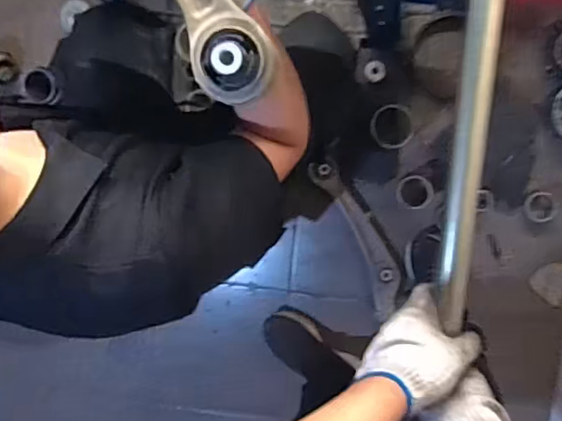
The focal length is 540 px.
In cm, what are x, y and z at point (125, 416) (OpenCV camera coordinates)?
(-41.4, 56.7, 157.3)

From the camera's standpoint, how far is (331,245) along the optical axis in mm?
1168

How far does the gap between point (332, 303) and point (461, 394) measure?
27.76 inches

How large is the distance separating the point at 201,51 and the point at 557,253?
0.920 m

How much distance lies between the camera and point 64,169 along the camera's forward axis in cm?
54.1

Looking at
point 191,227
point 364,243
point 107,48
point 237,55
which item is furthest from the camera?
point 364,243

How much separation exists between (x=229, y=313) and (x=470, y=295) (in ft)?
1.777

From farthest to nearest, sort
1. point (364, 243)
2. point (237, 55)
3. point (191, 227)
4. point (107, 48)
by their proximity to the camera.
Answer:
point (364, 243)
point (107, 48)
point (191, 227)
point (237, 55)

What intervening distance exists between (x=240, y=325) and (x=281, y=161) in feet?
2.295

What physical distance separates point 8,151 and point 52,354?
3.644 ft

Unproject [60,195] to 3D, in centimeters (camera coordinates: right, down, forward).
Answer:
(-19.6, -1.4, 53.0)

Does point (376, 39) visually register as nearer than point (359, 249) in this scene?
Yes

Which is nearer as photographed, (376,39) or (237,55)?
(237,55)

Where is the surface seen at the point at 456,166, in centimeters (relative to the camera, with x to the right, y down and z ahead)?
(16.8, -4.1, 49.2)

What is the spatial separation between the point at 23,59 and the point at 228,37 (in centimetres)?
104.4

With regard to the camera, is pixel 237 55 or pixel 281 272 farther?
pixel 281 272

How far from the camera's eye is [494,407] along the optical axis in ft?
1.591

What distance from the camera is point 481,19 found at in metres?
0.463

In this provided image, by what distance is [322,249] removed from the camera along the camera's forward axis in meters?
1.178

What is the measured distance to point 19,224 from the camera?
51.0 centimetres

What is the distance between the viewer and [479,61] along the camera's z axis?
0.471 m

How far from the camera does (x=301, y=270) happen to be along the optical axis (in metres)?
1.207

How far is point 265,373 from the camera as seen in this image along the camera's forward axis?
125.1 cm
